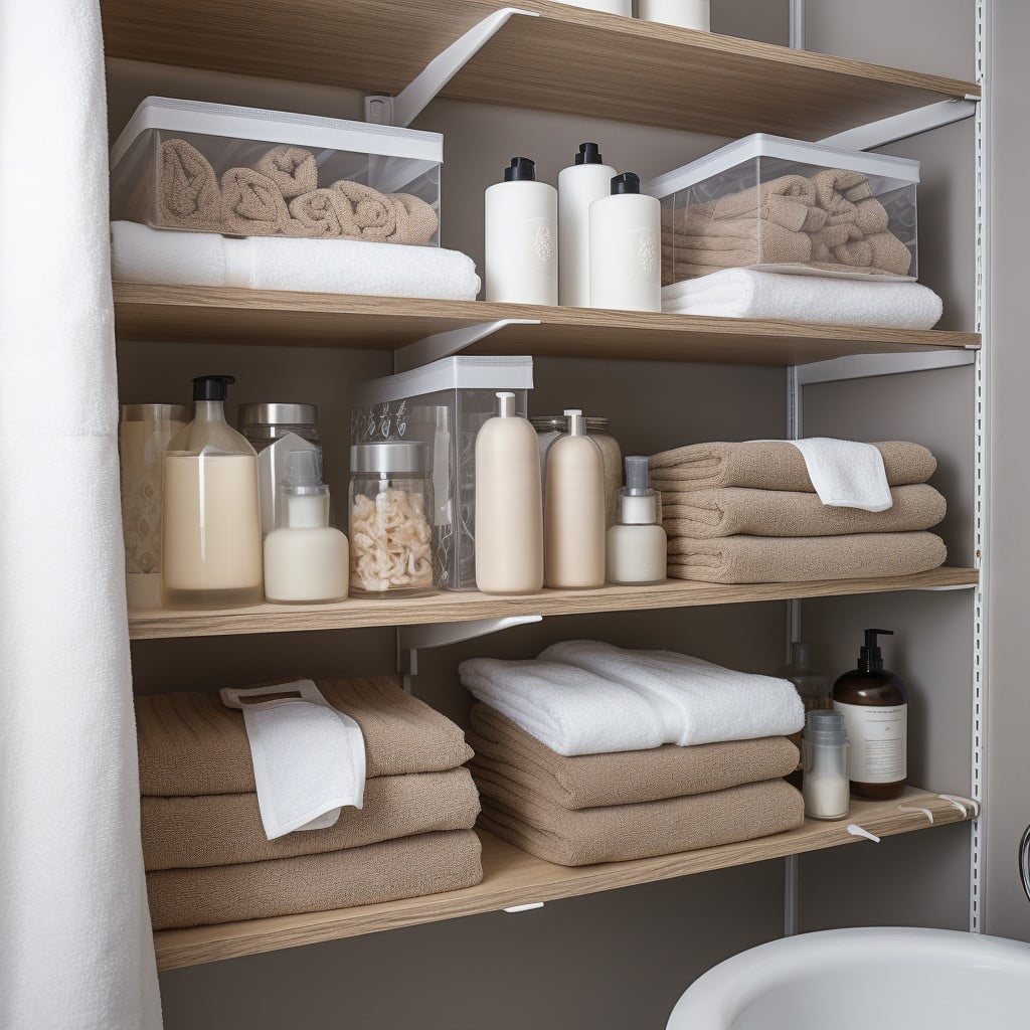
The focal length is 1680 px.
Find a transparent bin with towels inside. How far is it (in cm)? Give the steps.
Pixel: (274, 174)
Endpoints: (111, 159), (438, 189)
Apparent size = sqrt((438 - 111)**2 + (189 - 159)**2) = 328 px
True size ~ 28.5 cm
Depth = focal length * true size / apparent size = 1680 * 28.5 / 328 = 146.0 cm
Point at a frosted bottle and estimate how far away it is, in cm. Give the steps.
Pixel: (210, 508)
Endpoints: (208, 376), (212, 607)
Apparent size = sqrt((212 - 208)**2 + (607 - 376)**2) = 231 px
True size ~ 19.8 cm
Depth = focal length * true size / apparent size = 1680 * 19.8 / 231 = 144.0 cm
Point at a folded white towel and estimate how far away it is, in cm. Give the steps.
Pixel: (291, 265)
Endpoints: (112, 252), (476, 277)
Apparent size = sqrt((476 - 112)**2 + (277 - 252)**2) = 365 px
True size ~ 31.5 cm
Depth = focal length * true size / apparent size = 1680 * 31.5 / 365 = 145.0 cm
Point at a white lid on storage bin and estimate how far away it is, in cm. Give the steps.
Pixel: (277, 128)
Endpoints: (132, 119), (441, 143)
Apparent size = sqrt((441 - 132)**2 + (143 - 119)**2) = 310 px
True size ~ 26.9 cm
Depth = focal length * true size / apparent size = 1680 * 26.9 / 310 = 145.8 cm
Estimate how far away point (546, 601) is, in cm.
153.3
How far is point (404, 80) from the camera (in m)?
1.70
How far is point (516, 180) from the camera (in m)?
1.58
